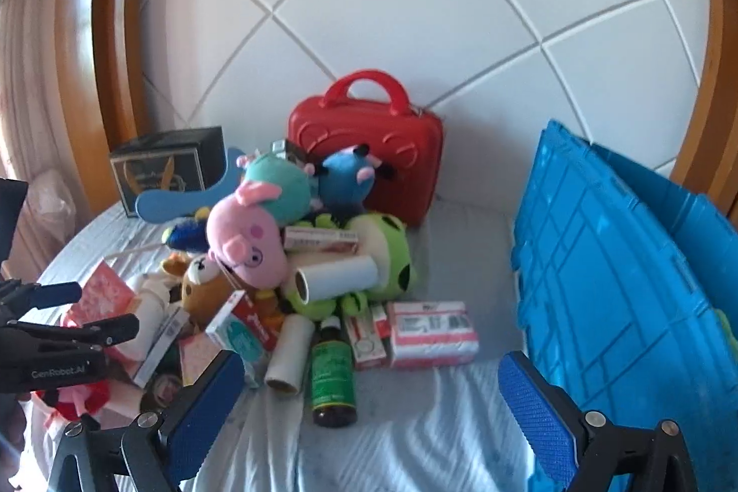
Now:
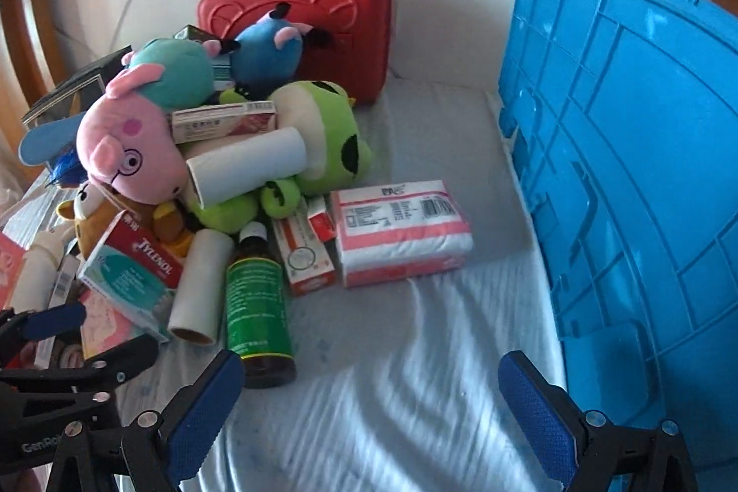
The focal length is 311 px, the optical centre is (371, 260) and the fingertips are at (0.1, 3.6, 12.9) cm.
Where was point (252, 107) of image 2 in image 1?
[342, 235]
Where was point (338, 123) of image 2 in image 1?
[399, 255]
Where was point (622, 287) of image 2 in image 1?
[558, 381]
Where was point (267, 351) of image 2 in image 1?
[340, 403]
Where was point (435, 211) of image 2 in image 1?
[457, 324]
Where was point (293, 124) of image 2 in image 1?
[369, 252]
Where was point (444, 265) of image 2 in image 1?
[458, 361]
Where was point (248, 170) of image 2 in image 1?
[339, 283]
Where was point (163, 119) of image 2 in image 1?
[277, 230]
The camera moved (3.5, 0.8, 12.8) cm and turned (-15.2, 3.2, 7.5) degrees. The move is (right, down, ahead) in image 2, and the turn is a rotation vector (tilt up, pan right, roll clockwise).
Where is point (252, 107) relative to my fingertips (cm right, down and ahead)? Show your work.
In image 1: (342, 235)
Lens distortion: too large to triangulate
Depth: about 23.9 cm
Right of the camera: about -10.6 cm
Down from the camera: about -13.7 cm
Offset = (right, down, depth) - fingertips = (-10.6, -13.7, 23.9) - (0.1, 3.6, 12.9) = (-10.7, -17.3, 11.0) cm
If I closed now, would that point be between the fingertips? no
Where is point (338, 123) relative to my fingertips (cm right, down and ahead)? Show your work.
In image 1: (399, 255)
Lens distortion: too large to triangulate
Depth: about 25.6 cm
Right of the camera: about -2.9 cm
Down from the camera: about -12.2 cm
Offset = (right, down, depth) - fingertips = (-2.9, -12.2, 25.6) - (0.1, 3.6, 12.9) = (-3.0, -15.8, 12.7) cm
If I closed now, would that point be between the fingertips? no
